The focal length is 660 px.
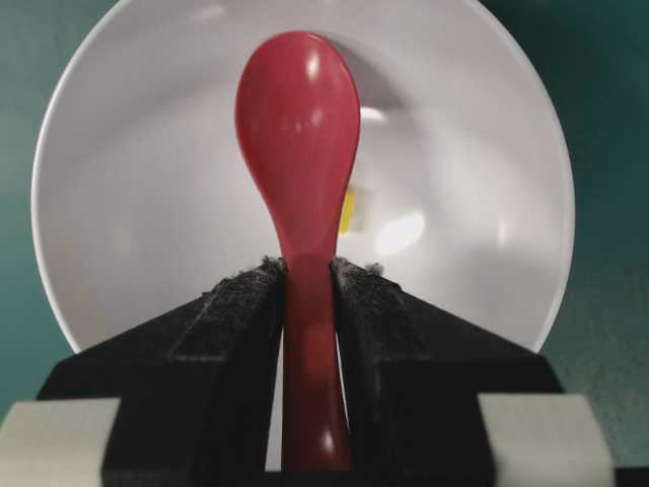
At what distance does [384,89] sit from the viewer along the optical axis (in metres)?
0.22

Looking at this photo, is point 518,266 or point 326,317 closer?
point 326,317

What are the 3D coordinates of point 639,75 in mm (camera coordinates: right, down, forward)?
(110, -61, 227)

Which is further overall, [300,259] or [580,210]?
[580,210]

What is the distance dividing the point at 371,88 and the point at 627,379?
0.14m

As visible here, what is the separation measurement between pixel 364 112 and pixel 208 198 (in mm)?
63

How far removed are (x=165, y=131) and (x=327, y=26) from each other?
0.06 meters

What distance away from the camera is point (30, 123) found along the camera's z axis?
0.26 m

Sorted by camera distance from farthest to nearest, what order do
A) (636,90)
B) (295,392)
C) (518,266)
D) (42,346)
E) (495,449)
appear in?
(42,346) > (636,90) > (518,266) > (295,392) > (495,449)

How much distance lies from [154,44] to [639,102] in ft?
0.54

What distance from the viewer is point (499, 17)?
9.07 inches

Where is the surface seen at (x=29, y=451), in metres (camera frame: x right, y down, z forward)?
(-0.032, 0.022, 0.072)

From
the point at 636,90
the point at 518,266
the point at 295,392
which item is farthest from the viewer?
the point at 636,90

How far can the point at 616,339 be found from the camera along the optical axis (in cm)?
24.4

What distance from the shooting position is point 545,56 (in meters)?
0.23

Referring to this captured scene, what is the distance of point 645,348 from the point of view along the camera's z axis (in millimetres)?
243

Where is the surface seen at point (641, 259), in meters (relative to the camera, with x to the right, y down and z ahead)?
(0.116, 0.002, 0.238)

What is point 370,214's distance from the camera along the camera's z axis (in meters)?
0.24

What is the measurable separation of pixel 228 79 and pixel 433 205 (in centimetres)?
8.1

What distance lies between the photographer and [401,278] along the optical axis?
0.23 meters

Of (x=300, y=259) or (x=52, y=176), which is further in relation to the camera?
(x=52, y=176)

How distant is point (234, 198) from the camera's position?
239mm

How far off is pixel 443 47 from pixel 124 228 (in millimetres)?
116
